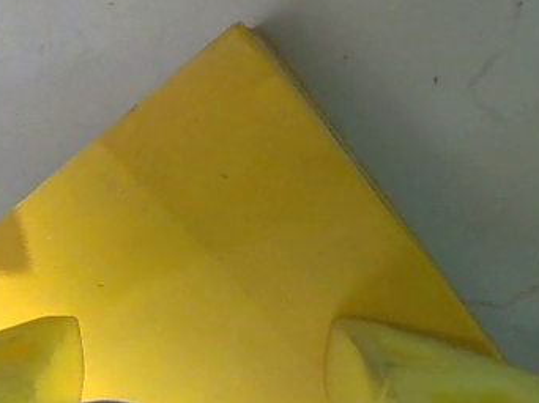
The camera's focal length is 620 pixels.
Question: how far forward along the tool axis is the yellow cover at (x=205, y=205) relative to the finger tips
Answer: 0.6 cm

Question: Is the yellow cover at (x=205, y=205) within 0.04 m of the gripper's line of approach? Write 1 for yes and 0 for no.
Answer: 1

